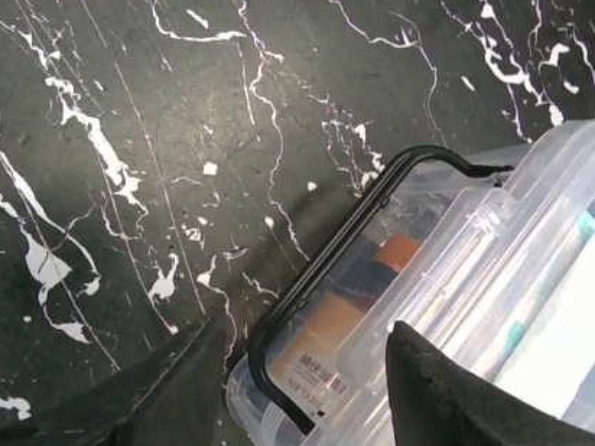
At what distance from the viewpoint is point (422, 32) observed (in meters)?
0.287

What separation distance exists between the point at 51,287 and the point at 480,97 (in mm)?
228

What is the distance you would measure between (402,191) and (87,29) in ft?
0.475

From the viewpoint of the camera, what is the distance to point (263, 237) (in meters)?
0.263

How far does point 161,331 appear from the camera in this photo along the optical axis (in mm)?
249

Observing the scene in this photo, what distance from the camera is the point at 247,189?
26.0 centimetres

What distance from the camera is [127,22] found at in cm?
24.2

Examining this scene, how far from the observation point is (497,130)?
0.995ft

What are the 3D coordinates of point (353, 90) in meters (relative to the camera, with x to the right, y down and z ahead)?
(0.027, -0.063, 0.276)

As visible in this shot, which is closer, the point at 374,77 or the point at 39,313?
the point at 39,313

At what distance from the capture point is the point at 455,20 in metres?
0.293

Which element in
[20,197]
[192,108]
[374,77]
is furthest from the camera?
[374,77]

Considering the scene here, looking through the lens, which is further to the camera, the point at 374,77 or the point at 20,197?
the point at 374,77

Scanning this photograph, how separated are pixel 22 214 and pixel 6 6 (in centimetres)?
8.1

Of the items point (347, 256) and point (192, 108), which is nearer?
point (347, 256)

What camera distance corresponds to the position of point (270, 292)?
0.265 meters

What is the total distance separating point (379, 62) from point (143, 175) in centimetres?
12.5

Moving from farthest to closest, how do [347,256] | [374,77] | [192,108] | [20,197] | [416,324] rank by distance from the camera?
[374,77] > [192,108] > [20,197] > [347,256] > [416,324]

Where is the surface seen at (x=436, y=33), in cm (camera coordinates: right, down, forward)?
(7.0, -9.5, 29.0)

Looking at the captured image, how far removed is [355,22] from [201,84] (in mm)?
81

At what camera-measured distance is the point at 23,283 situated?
0.757 ft

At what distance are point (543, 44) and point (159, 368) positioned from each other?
11.43 inches

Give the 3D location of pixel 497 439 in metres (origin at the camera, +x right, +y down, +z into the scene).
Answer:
(0.025, 0.027, 0.069)
